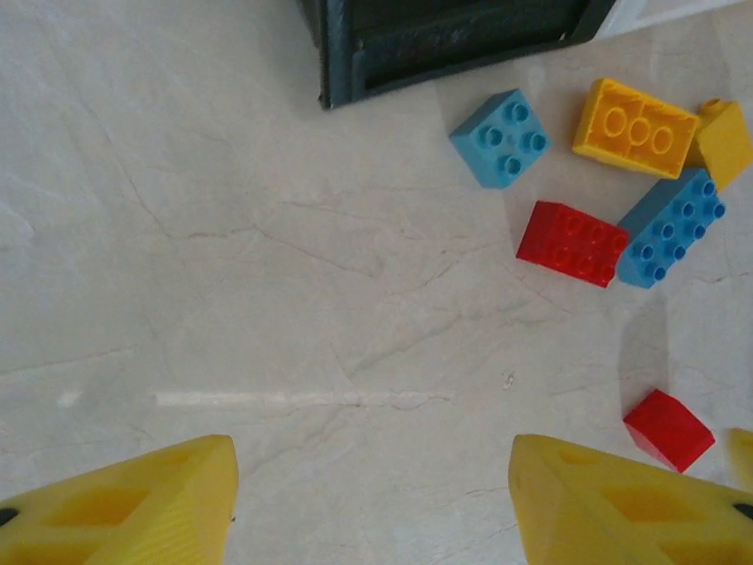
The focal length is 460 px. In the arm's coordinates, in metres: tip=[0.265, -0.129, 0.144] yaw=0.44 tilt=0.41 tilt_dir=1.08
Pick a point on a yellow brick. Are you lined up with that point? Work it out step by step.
Yellow brick: pixel (631, 130)
Spot straight below the gripper: (278, 306)
Offset right in the picture ≈ 0.175 m
Offset up in the picture ≈ 0.080 m
Picture right, in the arm's axes = (cos(yaw), sin(yaw)) = (cos(0.44), sin(0.44)) = (0.905, 0.426)
Picture up, in the arm's axes = (-sin(yaw), cos(yaw)) = (-0.426, 0.905)
Move = offset right · picture right + offset up · picture up = 0.175 · (0.905, 0.426) + 0.080 · (-0.426, 0.905) = (0.124, 0.147) m
New position = tip + move = (0.265, -0.129) + (0.124, 0.147) = (0.389, 0.018) m
Length of the move = √(0.124² + 0.147²) = 0.192 m
Lined up (within 0.02 m)? 0.192 ≥ 0.02, so no
